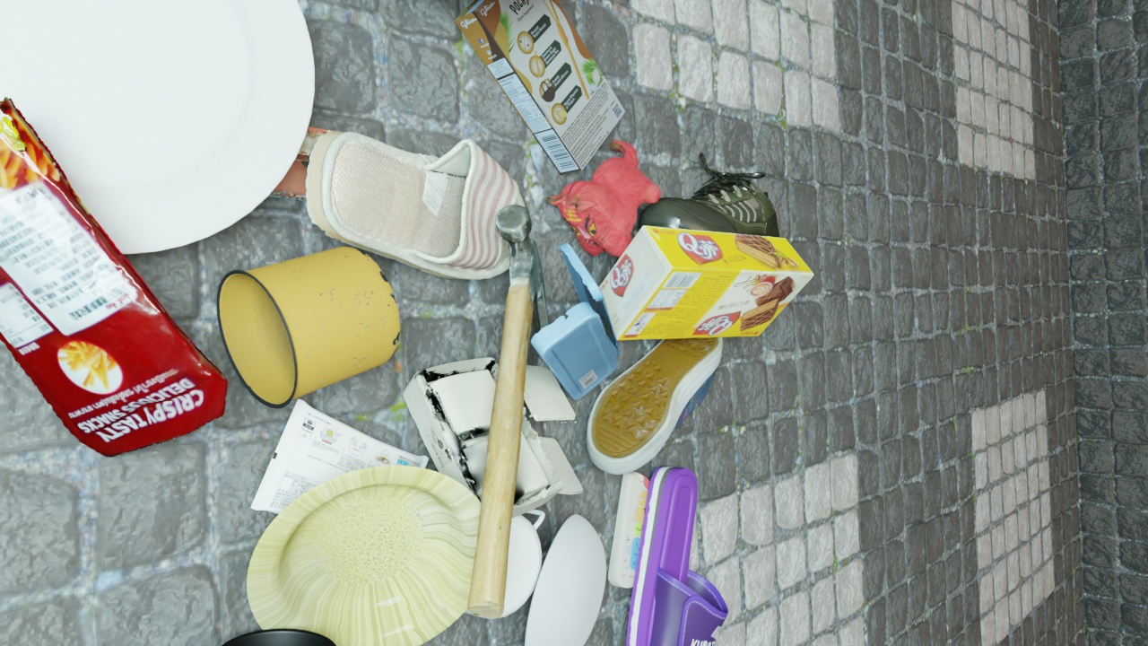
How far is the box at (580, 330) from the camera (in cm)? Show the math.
Opposite edges: (564, 243), (577, 399)
Actual size parallel to the image plane ≈ 14.7 cm
Size in pixels = √((577 - 564)² + (399 - 243)²) = 157 px
Focal length ≈ 820 px
Depth = focal length · actual size / size in pixels = 820 · 14.7 / 157 = 76.8 cm
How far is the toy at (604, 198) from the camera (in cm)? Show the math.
Opposite edges: (576, 239), (647, 177)
Actual size parallel to the image plane ≈ 9.7 cm
Size in pixels = √((647 - 576)² + (239 - 177)²) = 94 px
Depth = focal length · actual size / size in pixels = 820 · 9.7 / 94 = 84.6 cm
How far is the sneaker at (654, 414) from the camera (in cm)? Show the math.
Opposite edges: (720, 338), (608, 473)
Actual size parallel to the image plane ≈ 19.5 cm
Size in pixels = √((720 - 608)² + (473 - 338)²) = 175 px
Depth = focal length · actual size / size in pixels = 820 · 19.5 / 175 = 91.4 cm
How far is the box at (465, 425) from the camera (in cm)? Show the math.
Opposite edges: (409, 411), (574, 412)
Actual size parallel to the image plane ≈ 15.0 cm
Size in pixels = √((574 - 409)² + (412 - 411)²) = 165 px
Depth = focal length · actual size / size in pixels = 820 · 15.0 / 165 = 74.5 cm
